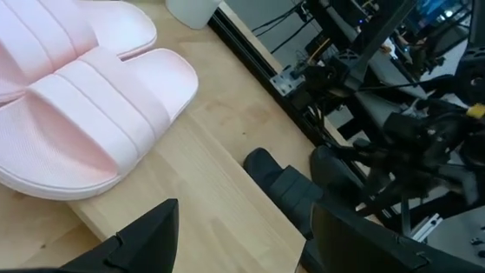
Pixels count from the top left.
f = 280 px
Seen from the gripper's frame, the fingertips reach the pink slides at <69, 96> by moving 12.5 cm to the left, 2.8 cm up and 12.0 cm forward.
